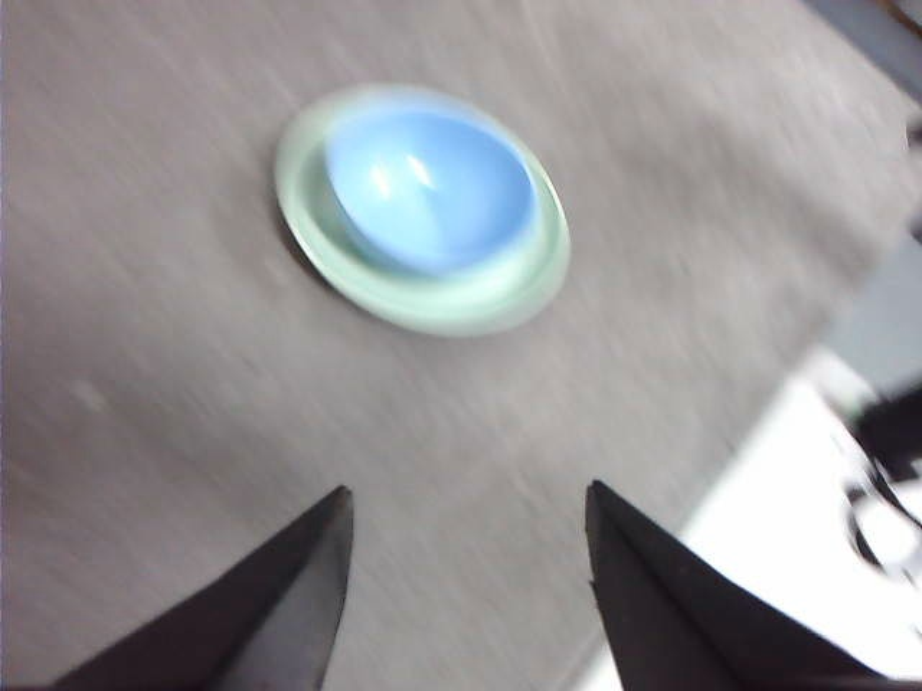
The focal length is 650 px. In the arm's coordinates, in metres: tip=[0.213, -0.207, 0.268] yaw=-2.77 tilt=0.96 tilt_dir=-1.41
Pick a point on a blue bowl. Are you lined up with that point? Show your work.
Blue bowl: at (434, 187)
Spot straight below the gripper: (336, 666)
Gap right in the image: about 0.035 m
Gap up in the image: about 0.310 m
Image right, in the arm's axes = (cos(yaw), sin(yaw)) = (cos(-2.77), sin(-2.77)) = (-0.932, -0.363)
Image up, in the arm's axes = (-sin(yaw), cos(yaw)) = (0.363, -0.932)
Move = gap right * image right + gap up * image up = 0.035 * (-0.932, -0.363) + 0.310 * (0.363, -0.932) = (0.080, -0.302) m
Target = tip + move = (0.213, -0.207) + (0.080, -0.302) = (0.293, -0.509) m
Length of the move = sqrt(0.080^2 + (-0.302)^2) = 0.312 m
Lined up (within 0.02 m)? 0.312 >= 0.02, so no
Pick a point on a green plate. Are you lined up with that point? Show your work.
Green plate: at (484, 298)
Spot straight below the gripper: (336, 666)
Gap right in the image: about 0.076 m
Gap up in the image: about 0.227 m
Image right, in the arm's axes = (cos(yaw), sin(yaw)) = (cos(-2.77), sin(-2.77)) = (-0.932, -0.363)
Image up, in the arm's axes = (-sin(yaw), cos(yaw)) = (0.363, -0.932)
Move = gap right * image right + gap up * image up = 0.076 * (-0.932, -0.363) + 0.227 * (0.363, -0.932) = (0.012, -0.239) m
Target = tip + move = (0.213, -0.207) + (0.012, -0.239) = (0.225, -0.446) m
Length of the move = sqrt(0.012^2 + (-0.239)^2) = 0.239 m
Lined up (within 0.02 m)? 0.239 >= 0.02, so no
